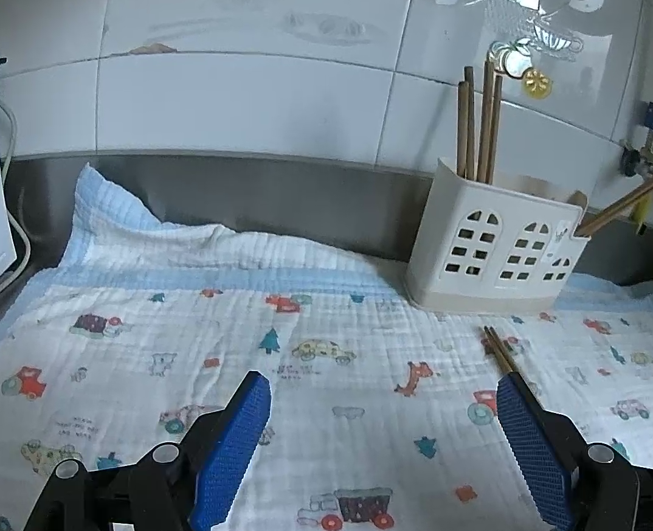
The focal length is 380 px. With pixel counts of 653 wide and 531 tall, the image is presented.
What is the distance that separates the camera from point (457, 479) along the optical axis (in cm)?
20.2

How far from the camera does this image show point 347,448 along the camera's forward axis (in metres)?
0.221

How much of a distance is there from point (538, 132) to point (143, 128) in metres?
0.466

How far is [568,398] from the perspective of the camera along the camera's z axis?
26.6 centimetres

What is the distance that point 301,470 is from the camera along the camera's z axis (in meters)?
0.204

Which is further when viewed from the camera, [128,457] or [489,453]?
[489,453]

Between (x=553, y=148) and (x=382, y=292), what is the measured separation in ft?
0.970

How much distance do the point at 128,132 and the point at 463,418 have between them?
0.432m

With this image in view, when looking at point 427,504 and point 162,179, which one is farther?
point 162,179

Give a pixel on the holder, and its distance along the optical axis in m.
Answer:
(493, 246), 0.328 m

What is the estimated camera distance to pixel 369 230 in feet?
1.383

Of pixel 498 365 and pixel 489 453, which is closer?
pixel 489 453

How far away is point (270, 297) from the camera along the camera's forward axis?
0.357 metres

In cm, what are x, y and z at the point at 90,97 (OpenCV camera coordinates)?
(-27.5, -18.8, 33.2)

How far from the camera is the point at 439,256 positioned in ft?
1.109

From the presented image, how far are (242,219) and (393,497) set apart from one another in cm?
31.0

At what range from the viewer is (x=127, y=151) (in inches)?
14.42

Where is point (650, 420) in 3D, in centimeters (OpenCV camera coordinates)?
(30.6, 15.0, 23.5)
